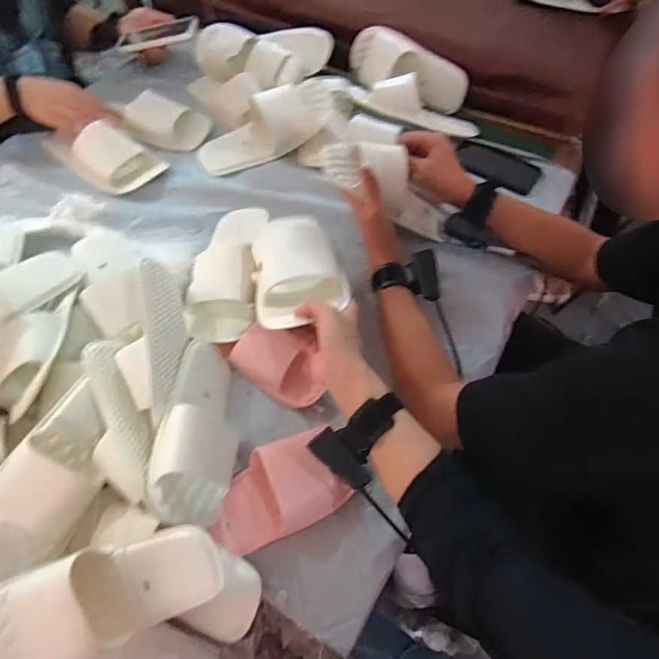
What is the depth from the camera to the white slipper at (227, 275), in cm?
64.2
